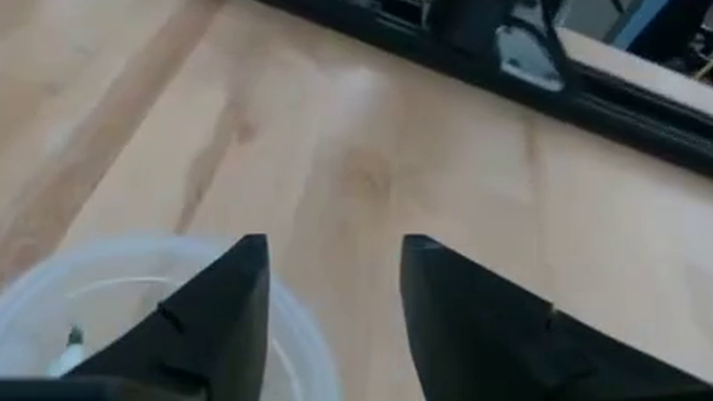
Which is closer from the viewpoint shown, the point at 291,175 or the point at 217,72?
the point at 291,175

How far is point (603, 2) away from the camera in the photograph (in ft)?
10.208

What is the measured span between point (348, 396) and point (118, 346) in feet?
0.631

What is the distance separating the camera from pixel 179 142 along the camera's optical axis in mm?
301

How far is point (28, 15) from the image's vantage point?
32.3 cm

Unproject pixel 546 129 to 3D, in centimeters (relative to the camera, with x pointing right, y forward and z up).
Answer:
(13.7, 45.6, 5.3)

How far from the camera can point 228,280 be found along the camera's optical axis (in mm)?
83

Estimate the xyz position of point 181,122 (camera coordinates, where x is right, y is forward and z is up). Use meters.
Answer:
(-0.095, 0.312, 0.042)

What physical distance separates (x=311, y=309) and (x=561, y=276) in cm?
15.4

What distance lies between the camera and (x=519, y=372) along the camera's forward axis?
6.9 cm

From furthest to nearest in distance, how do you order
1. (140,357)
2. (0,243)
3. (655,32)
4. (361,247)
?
(655,32) → (361,247) → (0,243) → (140,357)

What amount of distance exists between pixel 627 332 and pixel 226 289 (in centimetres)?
30.5

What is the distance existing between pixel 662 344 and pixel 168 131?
28.2cm

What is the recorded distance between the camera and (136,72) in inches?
12.82

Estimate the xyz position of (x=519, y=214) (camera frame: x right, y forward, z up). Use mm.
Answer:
(95, 371, -7)

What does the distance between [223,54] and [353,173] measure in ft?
0.388

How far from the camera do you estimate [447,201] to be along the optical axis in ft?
1.160

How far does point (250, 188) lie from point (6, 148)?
11.8 cm

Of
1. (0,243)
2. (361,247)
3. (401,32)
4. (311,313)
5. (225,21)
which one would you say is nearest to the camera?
(0,243)

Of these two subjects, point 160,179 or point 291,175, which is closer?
point 160,179

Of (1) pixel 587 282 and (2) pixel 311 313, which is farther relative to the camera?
(1) pixel 587 282

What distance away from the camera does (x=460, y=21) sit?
437mm

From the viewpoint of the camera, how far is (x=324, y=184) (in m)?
0.323
